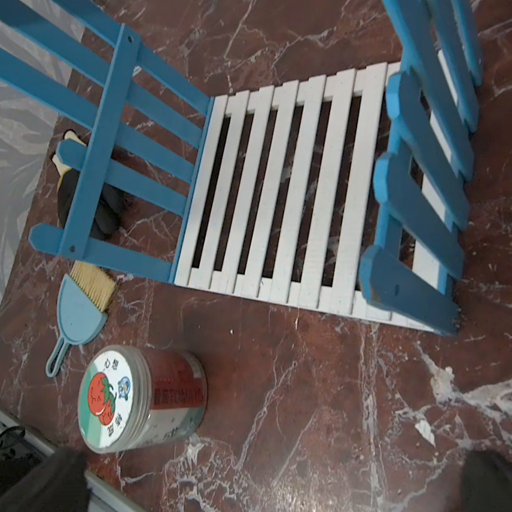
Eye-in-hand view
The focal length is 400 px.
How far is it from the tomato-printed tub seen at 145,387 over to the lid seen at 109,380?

approx. 1.6 inches

